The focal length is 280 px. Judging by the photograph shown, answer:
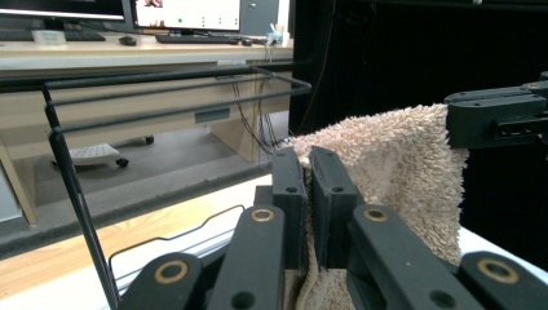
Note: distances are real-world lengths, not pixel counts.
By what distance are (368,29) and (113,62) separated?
118.3cm

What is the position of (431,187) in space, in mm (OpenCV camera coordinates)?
(90, 19, 160)

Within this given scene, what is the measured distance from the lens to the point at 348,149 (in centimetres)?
12.9

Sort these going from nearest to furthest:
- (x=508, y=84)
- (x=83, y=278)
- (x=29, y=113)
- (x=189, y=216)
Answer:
(x=83, y=278), (x=189, y=216), (x=508, y=84), (x=29, y=113)

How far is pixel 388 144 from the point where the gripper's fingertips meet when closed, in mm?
62

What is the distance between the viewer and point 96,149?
1665 millimetres

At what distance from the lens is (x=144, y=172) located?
1689 mm

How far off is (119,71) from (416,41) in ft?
4.258

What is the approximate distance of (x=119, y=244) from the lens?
0.439 metres

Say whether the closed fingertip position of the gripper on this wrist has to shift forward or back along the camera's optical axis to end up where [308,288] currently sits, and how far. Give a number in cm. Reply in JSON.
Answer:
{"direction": "back", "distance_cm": 1.9}

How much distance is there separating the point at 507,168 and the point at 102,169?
2.002 metres

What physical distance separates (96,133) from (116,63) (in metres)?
0.340

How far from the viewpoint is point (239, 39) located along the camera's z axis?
167.2 centimetres

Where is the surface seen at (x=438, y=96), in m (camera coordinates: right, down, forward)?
(0.702, -0.252, 1.192)

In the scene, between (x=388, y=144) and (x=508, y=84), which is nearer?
(x=388, y=144)

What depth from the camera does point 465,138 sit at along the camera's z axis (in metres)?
0.144

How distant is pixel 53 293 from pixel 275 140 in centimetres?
172.5

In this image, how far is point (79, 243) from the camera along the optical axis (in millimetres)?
432

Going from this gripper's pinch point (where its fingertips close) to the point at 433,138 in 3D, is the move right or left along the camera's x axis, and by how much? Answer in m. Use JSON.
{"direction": "right", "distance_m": 0.077}

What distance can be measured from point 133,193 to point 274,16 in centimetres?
456.6

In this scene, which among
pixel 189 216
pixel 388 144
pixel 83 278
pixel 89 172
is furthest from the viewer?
pixel 89 172

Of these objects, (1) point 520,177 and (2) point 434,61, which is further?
(2) point 434,61

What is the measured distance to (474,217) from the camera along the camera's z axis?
1.175 meters

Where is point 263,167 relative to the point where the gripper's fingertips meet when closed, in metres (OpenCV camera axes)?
(-0.085, 0.073, 1.758)

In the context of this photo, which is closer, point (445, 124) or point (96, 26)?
point (445, 124)

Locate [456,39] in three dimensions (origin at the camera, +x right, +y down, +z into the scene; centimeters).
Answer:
(71.0, -45.1, 108.2)

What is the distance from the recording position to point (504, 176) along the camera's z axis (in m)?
1.050
